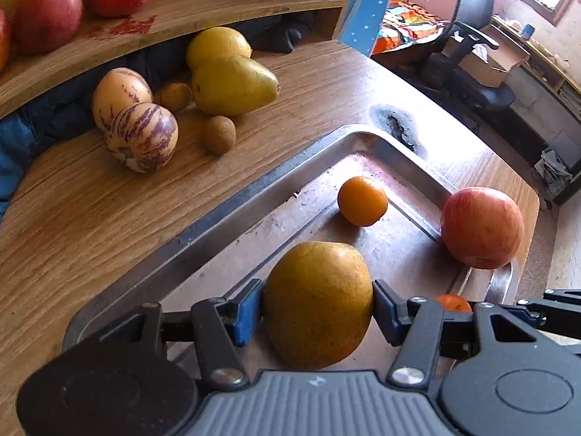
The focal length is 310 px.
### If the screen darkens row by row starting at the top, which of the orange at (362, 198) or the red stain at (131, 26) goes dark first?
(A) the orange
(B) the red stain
B

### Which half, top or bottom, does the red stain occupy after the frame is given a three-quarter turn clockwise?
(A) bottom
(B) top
A

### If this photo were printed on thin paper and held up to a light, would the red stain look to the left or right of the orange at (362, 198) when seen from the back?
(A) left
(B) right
B

